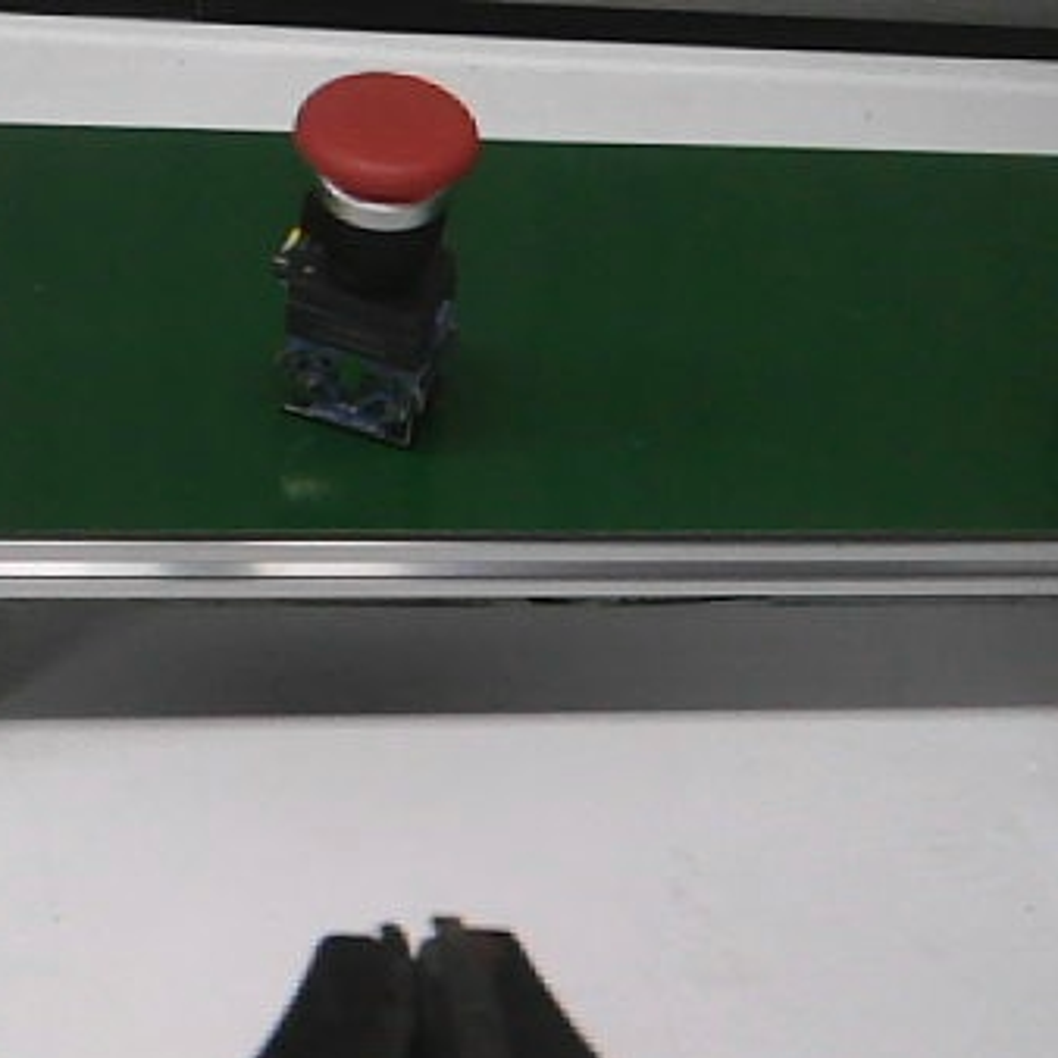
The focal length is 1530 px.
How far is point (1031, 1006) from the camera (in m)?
0.370
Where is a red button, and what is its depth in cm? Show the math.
Location: (386, 139)
Edge pixels: (298, 137), (477, 137)
Span in pixels = 477 − 298 = 179 px
Actual span ≈ 3.6 cm
Depth = focal length × actual span ÷ span in pixels = 1530 × 3.6 ÷ 179 = 30.8 cm
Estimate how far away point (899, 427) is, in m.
0.383
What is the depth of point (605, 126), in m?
0.570
